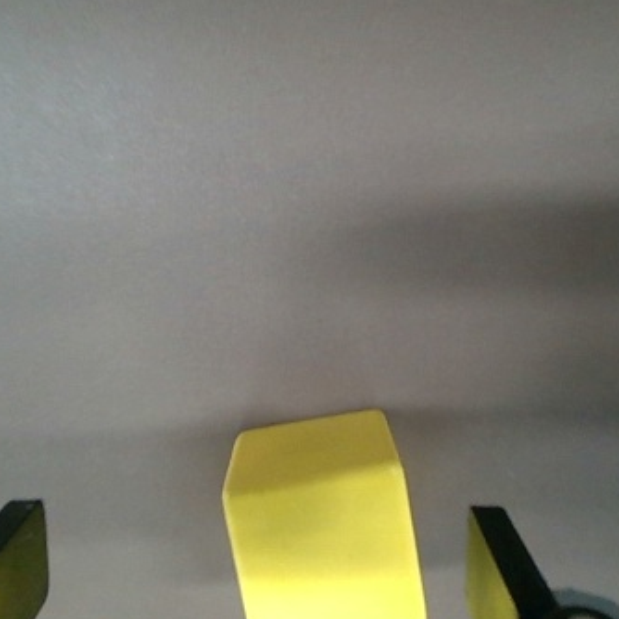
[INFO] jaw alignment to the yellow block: right by 15 millimeters; down by 23 millimeters
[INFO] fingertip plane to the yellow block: 26 millimeters
